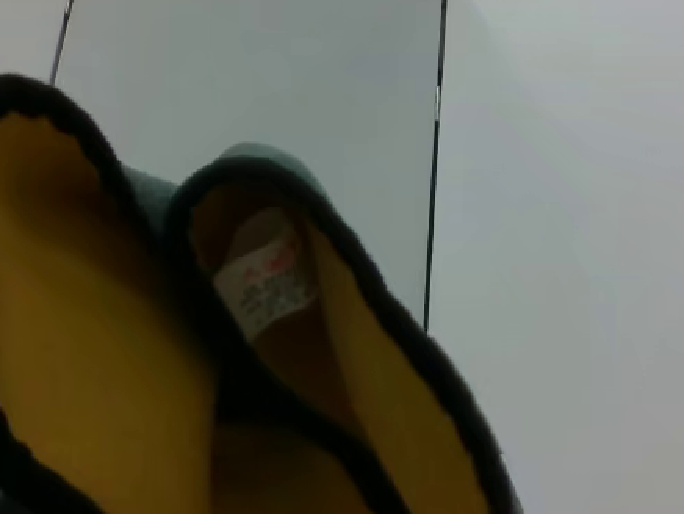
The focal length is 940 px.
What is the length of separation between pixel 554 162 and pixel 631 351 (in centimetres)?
21.0

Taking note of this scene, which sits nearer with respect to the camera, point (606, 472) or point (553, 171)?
point (606, 472)

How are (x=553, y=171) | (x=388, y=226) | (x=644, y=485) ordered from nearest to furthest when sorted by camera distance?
(x=644, y=485) → (x=553, y=171) → (x=388, y=226)

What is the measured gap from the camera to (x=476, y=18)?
1.044 metres

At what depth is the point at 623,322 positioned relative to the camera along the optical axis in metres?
0.742

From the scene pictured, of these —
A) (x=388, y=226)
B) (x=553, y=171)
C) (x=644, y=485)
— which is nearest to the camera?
(x=644, y=485)

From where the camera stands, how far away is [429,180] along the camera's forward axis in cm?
103.3

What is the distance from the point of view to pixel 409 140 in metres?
1.037

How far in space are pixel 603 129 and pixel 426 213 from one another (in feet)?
0.821

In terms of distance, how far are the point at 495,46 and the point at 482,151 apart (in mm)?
115

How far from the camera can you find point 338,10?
1047mm

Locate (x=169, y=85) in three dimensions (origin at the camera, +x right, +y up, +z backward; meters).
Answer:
(-0.170, 0.169, -0.935)

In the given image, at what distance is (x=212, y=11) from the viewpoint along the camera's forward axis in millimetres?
979

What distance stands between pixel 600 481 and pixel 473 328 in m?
0.227

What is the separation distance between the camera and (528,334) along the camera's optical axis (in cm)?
84.1

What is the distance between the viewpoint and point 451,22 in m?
1.090

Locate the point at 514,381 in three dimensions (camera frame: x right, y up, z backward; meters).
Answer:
(0.152, -0.110, -0.843)

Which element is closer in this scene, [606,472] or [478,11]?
[606,472]

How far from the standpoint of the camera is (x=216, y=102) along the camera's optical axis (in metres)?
0.950

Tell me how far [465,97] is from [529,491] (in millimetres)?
433

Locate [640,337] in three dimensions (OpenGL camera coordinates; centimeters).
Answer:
(22.3, -6.1, -72.2)

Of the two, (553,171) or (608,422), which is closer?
(608,422)

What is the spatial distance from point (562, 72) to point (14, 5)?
0.513 metres
